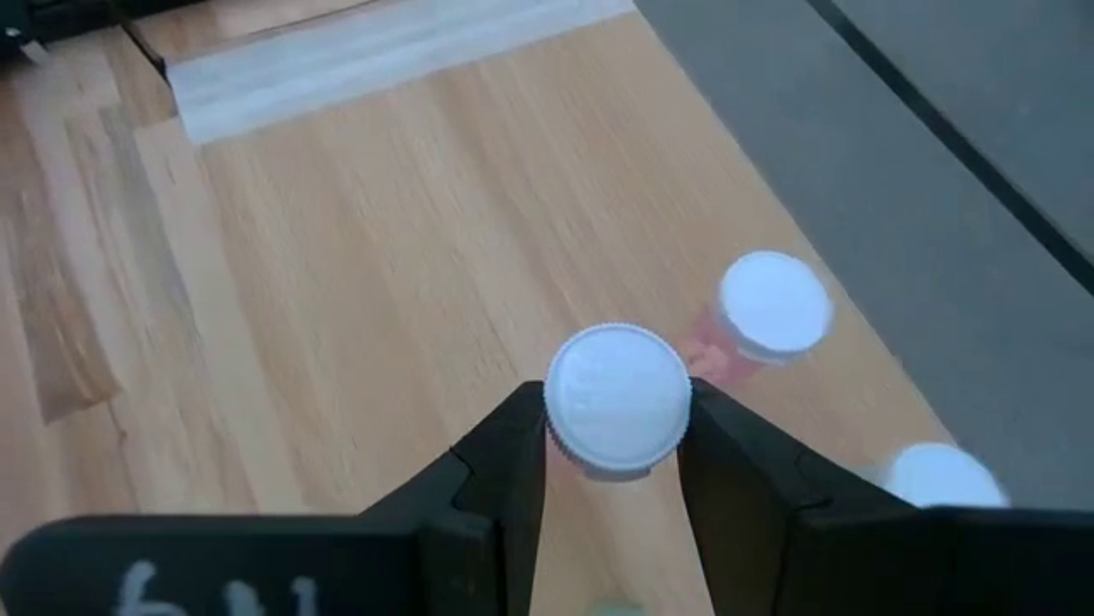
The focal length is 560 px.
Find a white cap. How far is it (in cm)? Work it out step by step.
Pixel: (617, 387)
Endpoints: (568, 342), (666, 454)
Span in pixels = √((666 − 568)² + (454 − 342)²) = 149 px
Actual span ≈ 2.5 cm
Depth = focal length × actual span / span in pixels = 560 × 2.5 / 149 = 9.4 cm
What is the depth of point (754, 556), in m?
0.071
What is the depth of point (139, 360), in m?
0.321
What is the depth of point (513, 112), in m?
0.224
